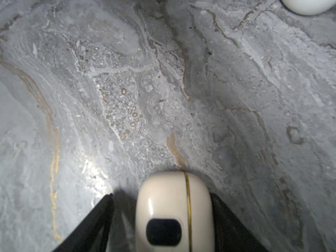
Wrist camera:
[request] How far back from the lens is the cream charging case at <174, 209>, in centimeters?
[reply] It's about 8 cm away.
